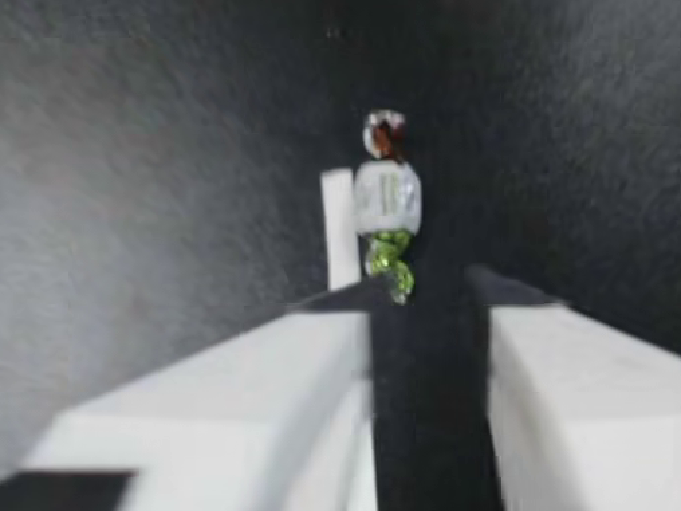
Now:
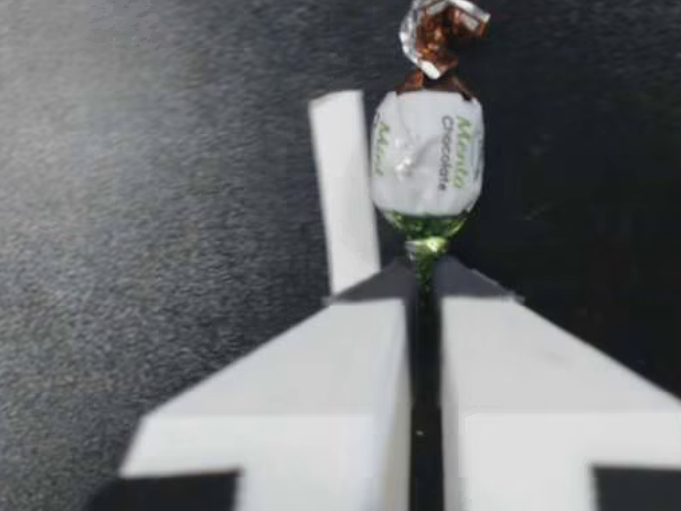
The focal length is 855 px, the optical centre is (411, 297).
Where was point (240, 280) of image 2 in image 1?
[271, 276]
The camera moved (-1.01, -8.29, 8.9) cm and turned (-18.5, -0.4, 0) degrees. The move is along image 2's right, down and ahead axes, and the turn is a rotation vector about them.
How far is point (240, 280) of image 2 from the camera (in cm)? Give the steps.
In image 1: (271, 276)
Lens distortion: small
Corrected for the turn = (271, 276) rotated by (18.5, 0.4, 0) degrees = (269, -12)
Disparity in y = -12 − 280 = -292 px
Pixels from centre = -12 − 297 = -309 px
Depth = (focal length × move down − pixels from centre × move ahead) ÷ disparity = (855 × (-8.29) − (-309) × 8.9) ÷ (-292) = (-7087.95 − (-2750.1)) ÷ (-292) = -4337.85 ÷ (-292) = 14.9 cm
